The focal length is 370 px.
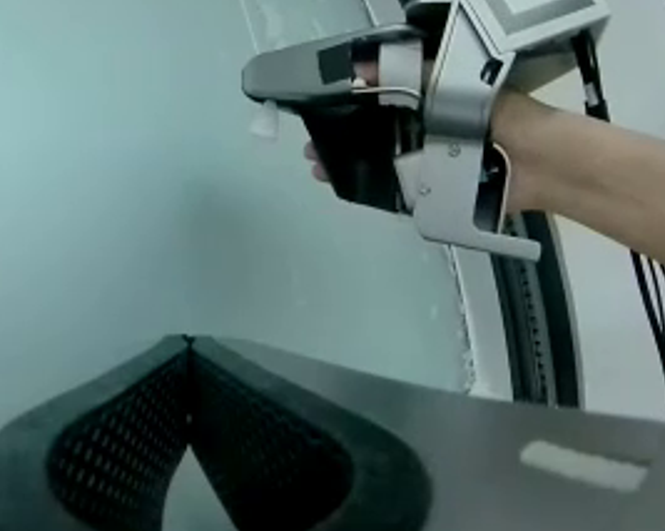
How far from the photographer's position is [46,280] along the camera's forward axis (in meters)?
0.20

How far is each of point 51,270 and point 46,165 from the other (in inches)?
3.05

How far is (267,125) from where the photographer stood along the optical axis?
0.22 m

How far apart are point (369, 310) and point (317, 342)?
8.9 centimetres

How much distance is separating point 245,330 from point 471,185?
217mm

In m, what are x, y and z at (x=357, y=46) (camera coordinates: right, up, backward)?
(0.019, 0.111, -0.181)

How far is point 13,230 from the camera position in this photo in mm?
188

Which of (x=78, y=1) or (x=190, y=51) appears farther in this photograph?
(x=190, y=51)

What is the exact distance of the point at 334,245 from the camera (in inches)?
16.51

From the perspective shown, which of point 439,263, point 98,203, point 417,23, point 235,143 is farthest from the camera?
point 439,263

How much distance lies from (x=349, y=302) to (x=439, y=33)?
29.7cm

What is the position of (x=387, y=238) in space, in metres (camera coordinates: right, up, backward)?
(0.068, 0.033, -0.493)

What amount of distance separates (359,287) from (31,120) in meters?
0.37

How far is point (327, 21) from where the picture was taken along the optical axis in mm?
492

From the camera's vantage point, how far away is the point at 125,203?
251 millimetres

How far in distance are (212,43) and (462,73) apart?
0.28 m

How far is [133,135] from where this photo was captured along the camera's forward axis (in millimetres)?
258

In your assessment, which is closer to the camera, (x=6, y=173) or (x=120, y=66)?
(x=6, y=173)

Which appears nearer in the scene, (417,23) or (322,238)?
(417,23)

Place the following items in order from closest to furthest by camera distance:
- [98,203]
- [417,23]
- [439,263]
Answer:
1. [417,23]
2. [98,203]
3. [439,263]

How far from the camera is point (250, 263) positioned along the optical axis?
0.34m

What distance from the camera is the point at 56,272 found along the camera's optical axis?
0.687ft

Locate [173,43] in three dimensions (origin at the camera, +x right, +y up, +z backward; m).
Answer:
(-0.142, 0.211, -0.294)
